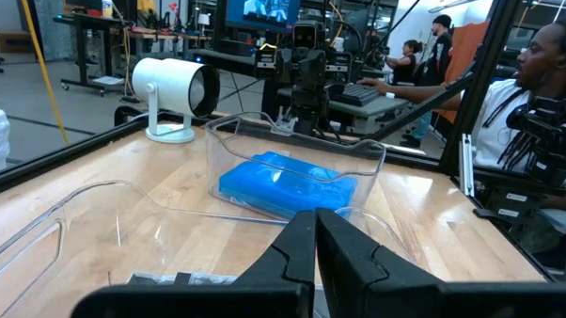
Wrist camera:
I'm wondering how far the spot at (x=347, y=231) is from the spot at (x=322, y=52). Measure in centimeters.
About 50.5 cm.
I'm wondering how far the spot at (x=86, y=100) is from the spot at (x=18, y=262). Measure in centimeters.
About 365.9 cm.
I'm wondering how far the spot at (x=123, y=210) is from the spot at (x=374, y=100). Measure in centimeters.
About 106.2 cm.
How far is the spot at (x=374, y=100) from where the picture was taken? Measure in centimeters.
About 123.8 cm.
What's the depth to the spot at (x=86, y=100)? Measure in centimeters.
About 333.2 cm.
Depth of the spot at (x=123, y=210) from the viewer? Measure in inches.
About 16.1 in.
